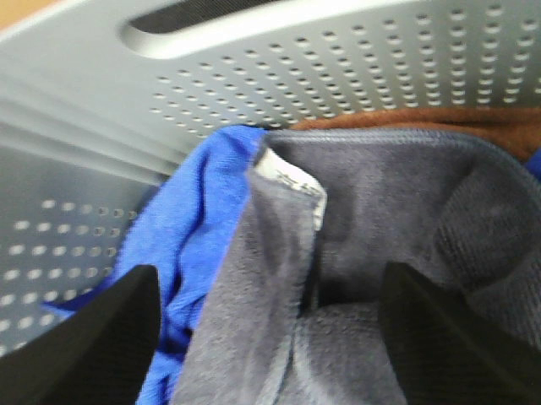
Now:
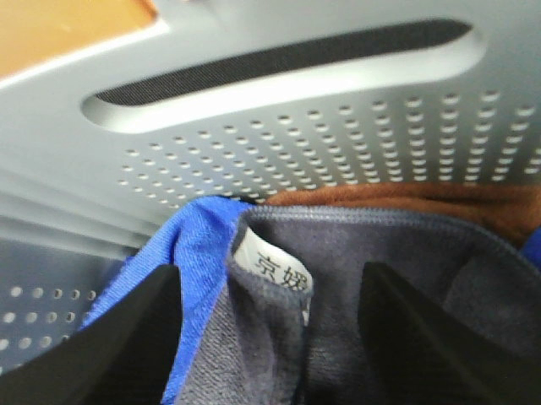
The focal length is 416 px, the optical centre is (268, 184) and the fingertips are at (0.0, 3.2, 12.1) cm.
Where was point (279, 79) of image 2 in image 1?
[296, 2]
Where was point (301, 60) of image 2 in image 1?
out of view
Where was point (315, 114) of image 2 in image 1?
[330, 35]
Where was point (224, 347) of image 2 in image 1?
[248, 251]
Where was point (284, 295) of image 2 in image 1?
[298, 197]
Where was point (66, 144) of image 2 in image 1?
[105, 70]
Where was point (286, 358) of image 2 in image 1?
[298, 248]
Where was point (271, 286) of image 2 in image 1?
[287, 190]
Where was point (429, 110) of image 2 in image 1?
[438, 28]
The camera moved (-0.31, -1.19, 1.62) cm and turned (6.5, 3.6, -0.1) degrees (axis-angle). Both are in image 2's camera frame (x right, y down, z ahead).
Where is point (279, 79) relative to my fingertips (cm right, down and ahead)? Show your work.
In image 1: (296, 2)
Lens distortion: small, but the point shifts too little to triangulate reliably
Estimated depth: about 13.0 cm
Right of the camera = (x - centre x) * depth / focal length = (279 - 268) * 13.0 / 416 = 0.3 cm
Down from the camera = (y - centre y) * depth / focal length = (79 - 184) * 13.0 / 416 = -3.3 cm
Offset = (right, down, depth) - fingertips = (0.3, -3.3, 13.0) - (0.0, 3.2, 12.1) = (0.3, -6.5, 0.9) cm
Between the fingers? no
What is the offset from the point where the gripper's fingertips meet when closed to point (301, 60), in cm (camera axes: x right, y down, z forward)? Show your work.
In image 1: out of view, so can't triangulate
Estimated depth: about 12.3 cm
Right of the camera = (x - centre x) * depth / focal length = (301 - 268) * 12.3 / 416 = 1.0 cm
Down from the camera = (y - centre y) * depth / focal length = (60 - 184) * 12.3 / 416 = -3.7 cm
Offset = (right, down, depth) - fingertips = (1.0, -3.7, 12.3) - (0.0, 3.2, 12.1) = (1.0, -6.9, 0.2) cm
Between the fingers? no
